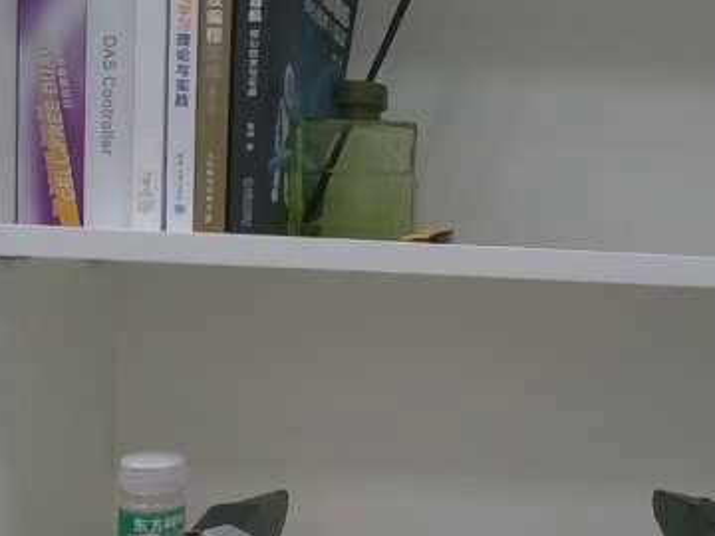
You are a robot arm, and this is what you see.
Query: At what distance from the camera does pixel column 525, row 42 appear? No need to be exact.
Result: Pixel column 525, row 42 sits about 68 centimeters away.
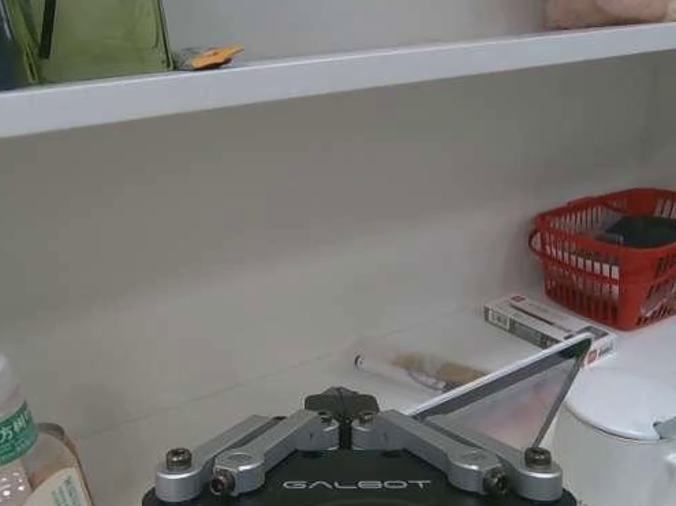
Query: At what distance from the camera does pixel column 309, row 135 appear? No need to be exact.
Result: Pixel column 309, row 135 sits about 57 centimeters away.
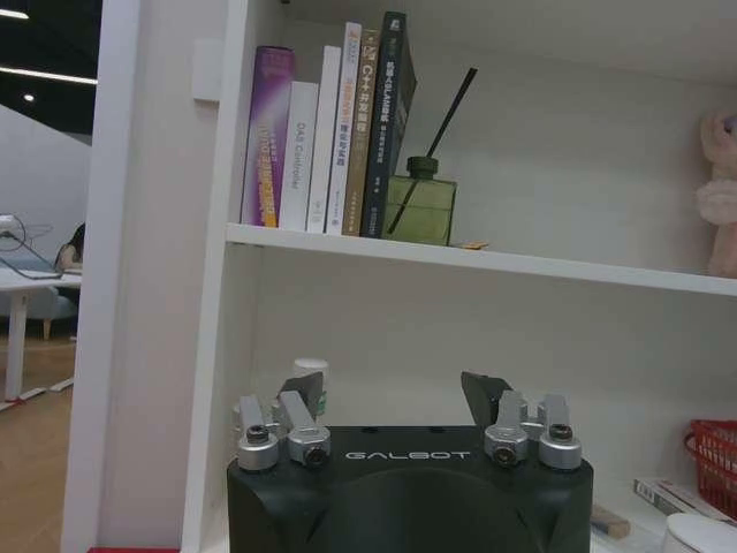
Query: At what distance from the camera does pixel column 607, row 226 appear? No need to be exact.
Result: Pixel column 607, row 226 sits about 73 centimeters away.
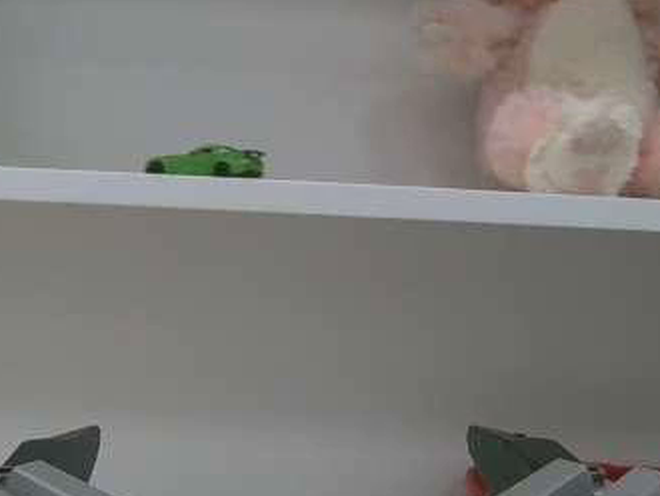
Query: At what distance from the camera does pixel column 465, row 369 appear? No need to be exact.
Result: Pixel column 465, row 369 sits about 71 centimeters away.
